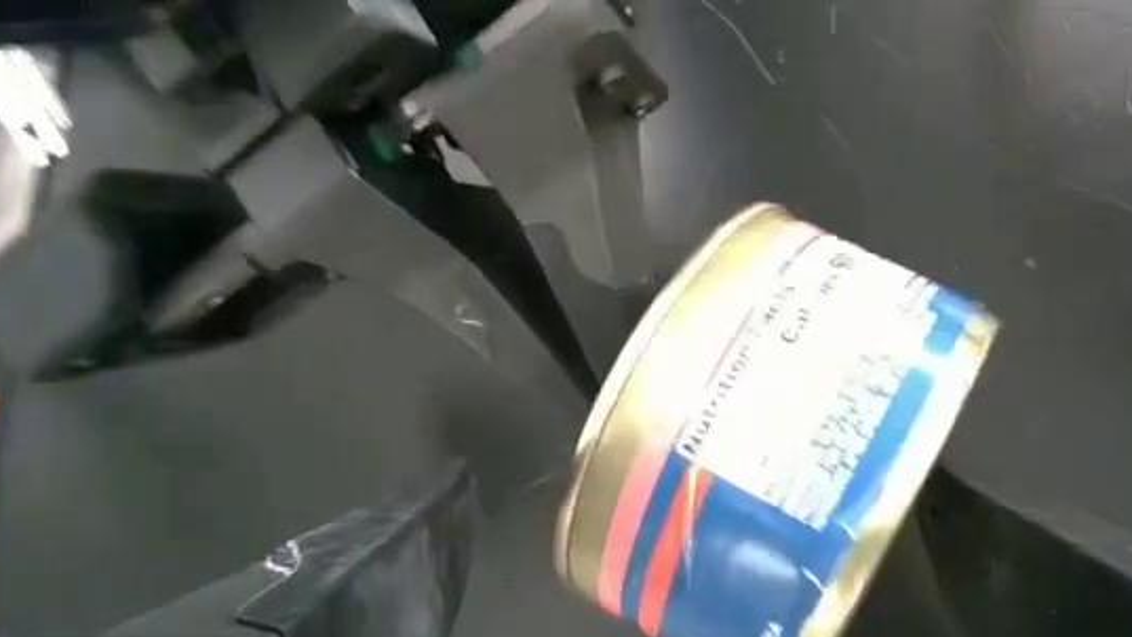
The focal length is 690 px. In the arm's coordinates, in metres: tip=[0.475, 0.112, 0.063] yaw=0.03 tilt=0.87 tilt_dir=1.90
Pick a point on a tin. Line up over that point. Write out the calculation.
Tin: at (785, 391)
Going straight down, the gripper lands at: (715, 491)
Error right in the picture ~ 0.014 m
Error up in the picture ~ 0.011 m
Picture right, in the arm's axes = (cos(yaw), sin(yaw)) = (cos(0.03), sin(0.03)) = (1.000, 0.030)
Picture up, in the arm's axes = (-sin(yaw), cos(yaw)) = (-0.030, 1.000)
Move = error right * picture right + error up * picture up = 0.014 * (1.000, 0.030) + 0.011 * (-0.030, 1.000) = (0.014, 0.011) m
Goal = tip + move = (0.475, 0.112) + (0.014, 0.011) = (0.489, 0.123) m
Distance to move = sqrt(0.014**2 + 0.011**2) = 0.018 m
Lined up before moving (within 0.02 m)? 0.018 < 0.02, so yes
